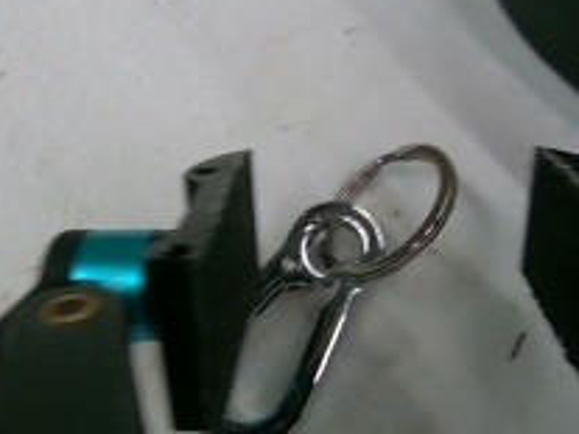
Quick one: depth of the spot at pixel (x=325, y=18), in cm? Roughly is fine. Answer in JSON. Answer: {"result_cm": 14}
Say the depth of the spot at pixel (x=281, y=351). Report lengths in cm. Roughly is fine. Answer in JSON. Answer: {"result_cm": 11}
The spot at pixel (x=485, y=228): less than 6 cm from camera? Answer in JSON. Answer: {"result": false}
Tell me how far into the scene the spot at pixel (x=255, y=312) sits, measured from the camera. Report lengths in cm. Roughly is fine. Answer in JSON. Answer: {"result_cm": 12}
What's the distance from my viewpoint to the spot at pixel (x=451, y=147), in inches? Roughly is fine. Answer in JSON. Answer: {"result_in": 5}
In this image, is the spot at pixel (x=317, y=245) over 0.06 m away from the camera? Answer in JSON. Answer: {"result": true}
